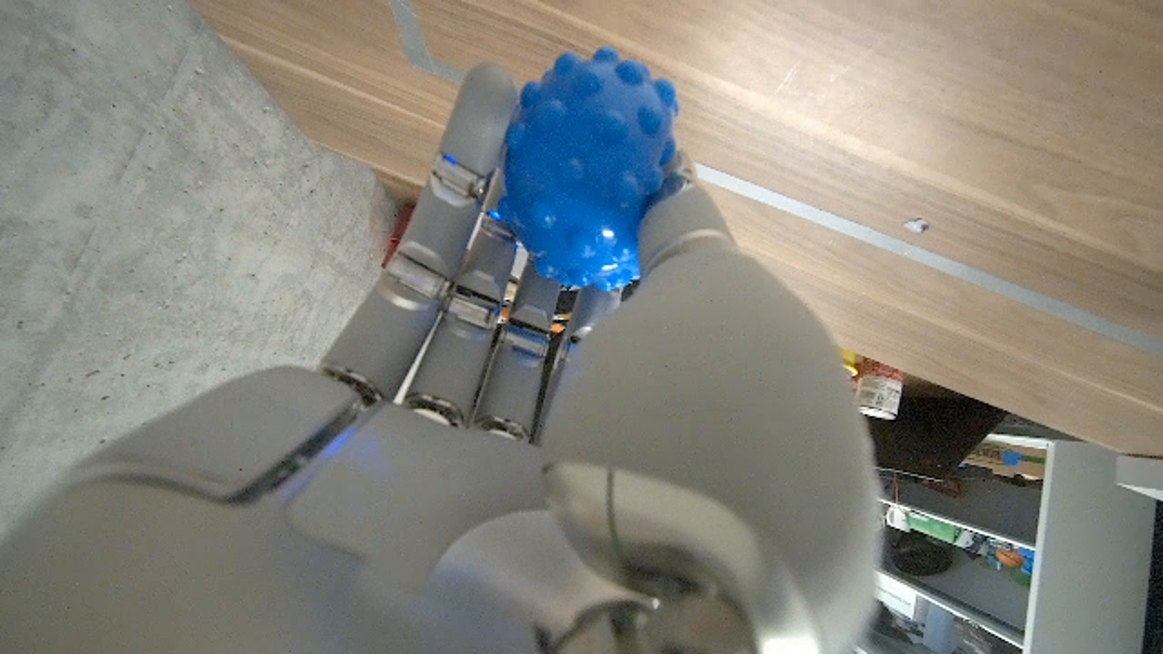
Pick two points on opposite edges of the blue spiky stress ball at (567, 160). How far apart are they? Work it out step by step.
Physical span ≈ 4.2 cm
Opposite edges: (507, 142), (658, 187)
Span in pixels = √((658 - 507)² + (187 - 142)²) = 158 px
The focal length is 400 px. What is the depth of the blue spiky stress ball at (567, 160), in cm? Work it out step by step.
Depth = focal length · physical span / span in pixels = 400 · 4.2 / 158 = 10.6 cm
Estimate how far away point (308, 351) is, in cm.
72.6
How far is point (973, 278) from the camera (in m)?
0.35
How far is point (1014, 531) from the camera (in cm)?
159.4
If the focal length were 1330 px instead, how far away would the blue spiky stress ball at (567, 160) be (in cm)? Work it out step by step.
Depth = focal length · physical span / span in pixels = 1330 · 4.2 / 158 = 35.4 cm
